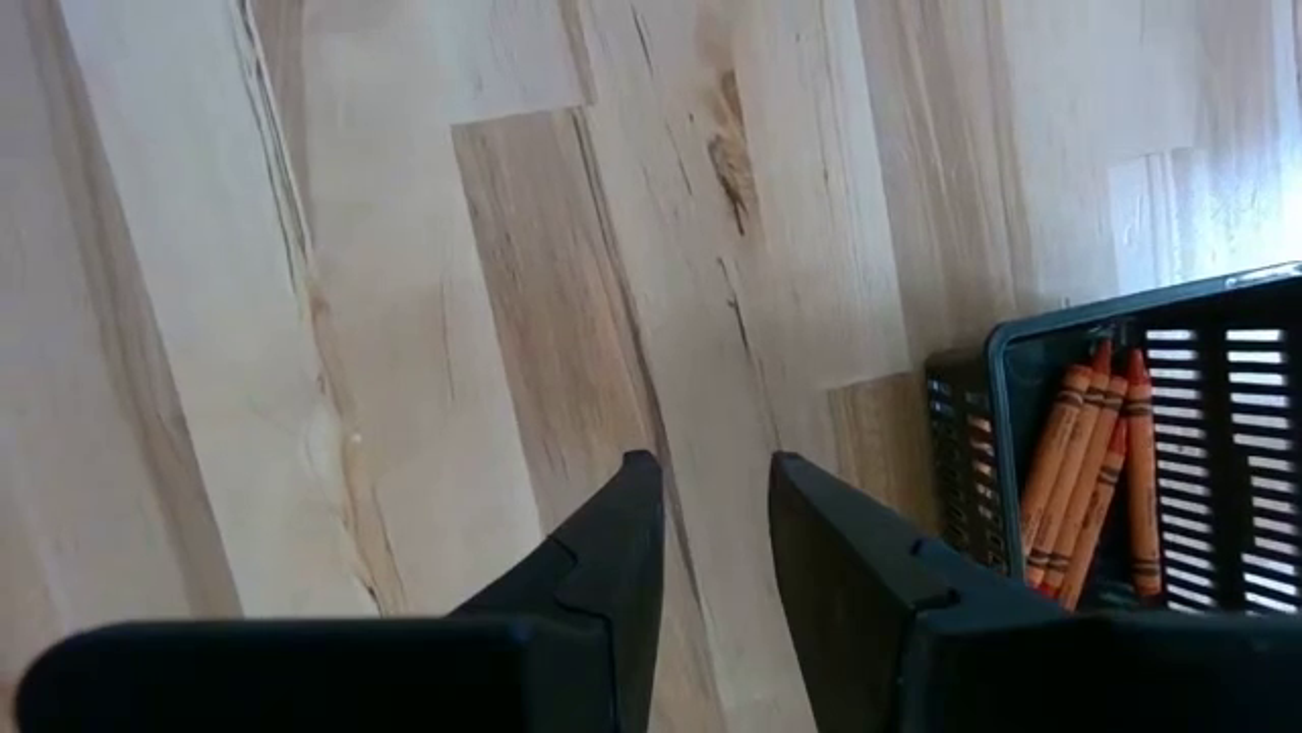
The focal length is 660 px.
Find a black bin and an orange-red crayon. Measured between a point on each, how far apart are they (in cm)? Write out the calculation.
Black bin: at (1213, 328), depth ≈ 21.5 cm
Orange-red crayon: at (1142, 471), depth ≈ 23.8 cm
Offset across the image ≈ 5.1 cm
Depth offset = 23.8 - 21.5 = 2.3 cm
Distance = √(offset across the image² + depth offset²) = √(5.1² + 2.3²) = 5.6 cm
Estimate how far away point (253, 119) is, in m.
0.179
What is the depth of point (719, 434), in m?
0.214
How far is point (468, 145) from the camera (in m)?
0.191
